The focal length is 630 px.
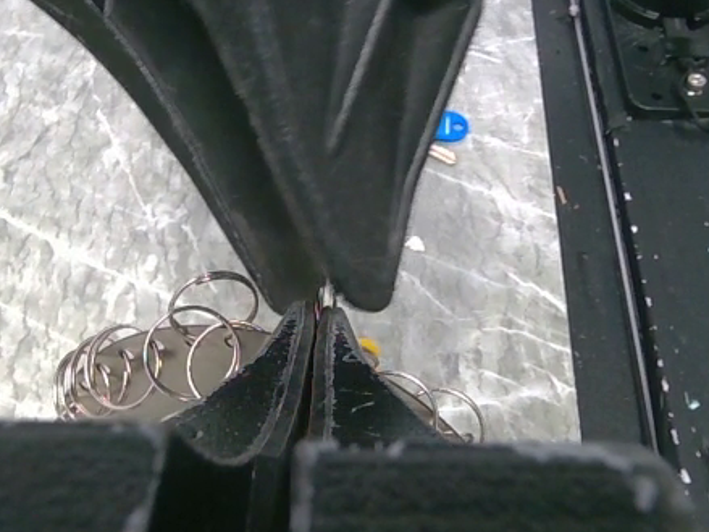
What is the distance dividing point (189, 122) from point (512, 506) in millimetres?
126

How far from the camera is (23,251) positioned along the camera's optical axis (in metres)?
0.323

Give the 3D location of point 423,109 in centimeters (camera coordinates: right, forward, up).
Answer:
(1.6, 14.3, 3.6)

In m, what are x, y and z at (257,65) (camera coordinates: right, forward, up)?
(-0.018, 0.117, 0.037)

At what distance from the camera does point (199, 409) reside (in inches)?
3.40

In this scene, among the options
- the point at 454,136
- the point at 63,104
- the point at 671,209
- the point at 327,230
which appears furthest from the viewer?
the point at 63,104

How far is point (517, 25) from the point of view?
0.405m

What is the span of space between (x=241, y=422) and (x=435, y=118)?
0.291 feet

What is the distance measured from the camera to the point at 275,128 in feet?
0.400

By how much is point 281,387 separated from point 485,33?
0.362 m

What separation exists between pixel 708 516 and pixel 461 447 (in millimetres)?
270

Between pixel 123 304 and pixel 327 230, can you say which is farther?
pixel 123 304

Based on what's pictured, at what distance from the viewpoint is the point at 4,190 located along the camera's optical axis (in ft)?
1.131

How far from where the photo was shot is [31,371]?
28.9 cm

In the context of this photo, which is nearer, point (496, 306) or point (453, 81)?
point (453, 81)

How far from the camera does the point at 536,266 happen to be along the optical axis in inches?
12.29

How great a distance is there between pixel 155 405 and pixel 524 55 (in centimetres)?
29.5

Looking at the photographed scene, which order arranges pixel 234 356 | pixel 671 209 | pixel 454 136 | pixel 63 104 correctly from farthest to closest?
1. pixel 63 104
2. pixel 454 136
3. pixel 671 209
4. pixel 234 356

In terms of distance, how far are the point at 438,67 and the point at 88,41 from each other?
0.269 feet

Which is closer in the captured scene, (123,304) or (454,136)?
(123,304)

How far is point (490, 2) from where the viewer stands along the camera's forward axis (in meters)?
0.418

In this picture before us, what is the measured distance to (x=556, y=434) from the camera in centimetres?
27.0

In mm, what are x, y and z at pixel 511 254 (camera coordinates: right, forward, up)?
(78, 316, 6)
